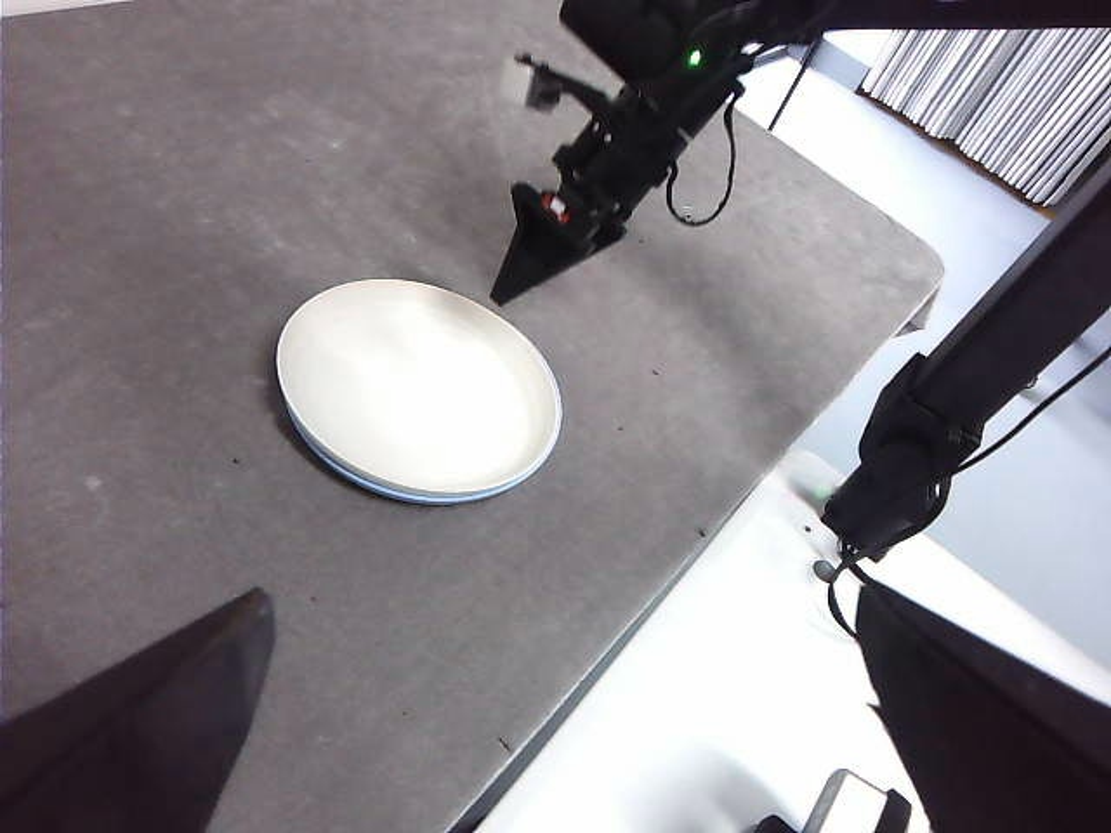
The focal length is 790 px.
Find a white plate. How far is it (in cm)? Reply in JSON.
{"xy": [414, 389], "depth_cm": 58.4}
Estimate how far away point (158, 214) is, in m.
0.630
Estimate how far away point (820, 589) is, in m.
0.590
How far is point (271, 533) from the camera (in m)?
0.487
